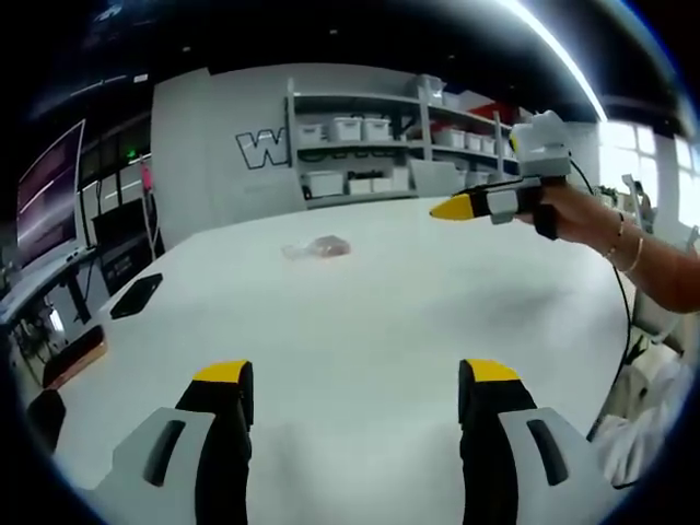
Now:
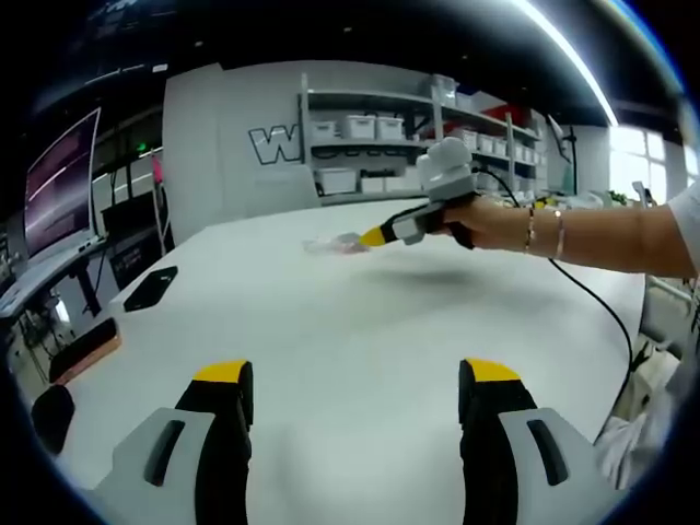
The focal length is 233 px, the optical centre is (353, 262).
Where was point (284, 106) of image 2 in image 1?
[271, 110]
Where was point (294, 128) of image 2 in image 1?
[281, 132]
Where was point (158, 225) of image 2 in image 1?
[147, 233]
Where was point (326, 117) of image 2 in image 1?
[313, 120]
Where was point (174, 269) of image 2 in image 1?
[159, 276]
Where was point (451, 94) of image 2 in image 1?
[437, 94]
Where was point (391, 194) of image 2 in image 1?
[378, 195]
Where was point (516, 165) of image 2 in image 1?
[505, 163]
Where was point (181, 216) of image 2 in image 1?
[169, 222]
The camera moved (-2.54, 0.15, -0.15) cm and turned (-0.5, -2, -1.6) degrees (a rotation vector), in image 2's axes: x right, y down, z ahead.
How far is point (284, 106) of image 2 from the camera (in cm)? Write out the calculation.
In image 1: (271, 110)
Lens distortion: too large to triangulate
Estimated depth: about 220.7 cm
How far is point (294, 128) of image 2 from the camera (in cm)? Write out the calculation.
In image 1: (281, 132)
Lens distortion: too large to triangulate
Estimated depth: about 234.8 cm
